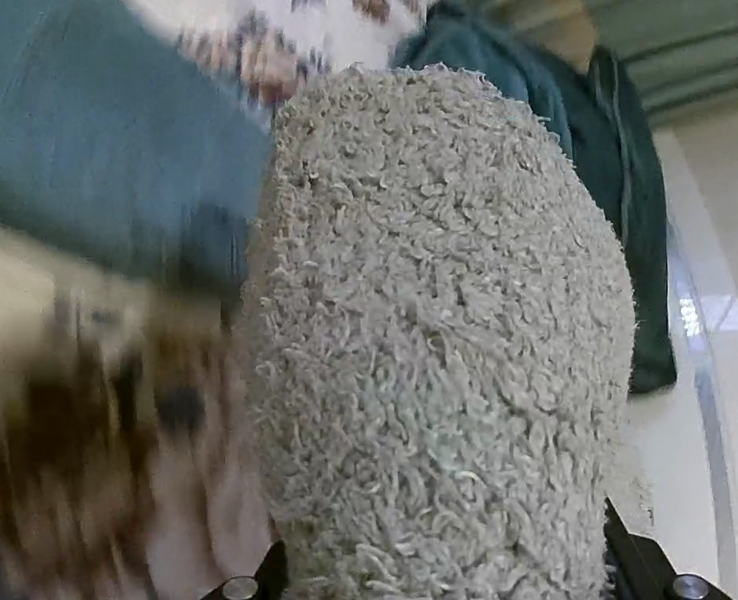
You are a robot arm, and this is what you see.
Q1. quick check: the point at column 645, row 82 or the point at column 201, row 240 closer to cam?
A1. I'd say the point at column 201, row 240.

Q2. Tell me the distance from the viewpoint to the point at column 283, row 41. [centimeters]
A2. It's roughly 55.5 centimeters from the lens.

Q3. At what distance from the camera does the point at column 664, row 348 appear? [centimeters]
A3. Around 79.8 centimeters.

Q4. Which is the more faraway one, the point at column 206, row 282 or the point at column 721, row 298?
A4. It would be the point at column 721, row 298.

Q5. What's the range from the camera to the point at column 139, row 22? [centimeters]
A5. I'd estimate 28.0 centimeters.

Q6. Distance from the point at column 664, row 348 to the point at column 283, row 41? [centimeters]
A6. 85.2 centimeters or so.

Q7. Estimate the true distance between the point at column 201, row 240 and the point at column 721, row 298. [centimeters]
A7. It comes to 116.3 centimeters.

